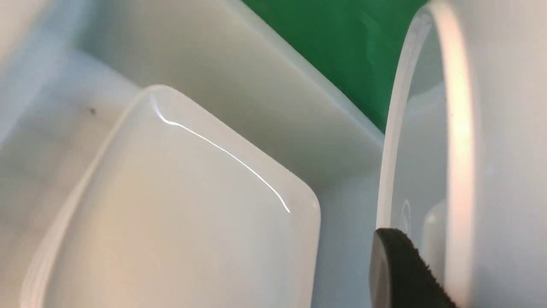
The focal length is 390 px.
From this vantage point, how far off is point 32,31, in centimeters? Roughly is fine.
Approx. 22 centimeters.
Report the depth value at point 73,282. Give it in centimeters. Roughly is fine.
Approx. 26 centimeters.
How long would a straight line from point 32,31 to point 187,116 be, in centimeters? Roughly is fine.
Approx. 15 centimeters.
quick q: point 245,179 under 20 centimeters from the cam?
No.
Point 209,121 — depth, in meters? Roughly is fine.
Approx. 0.38 meters.
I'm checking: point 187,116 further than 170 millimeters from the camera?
Yes.
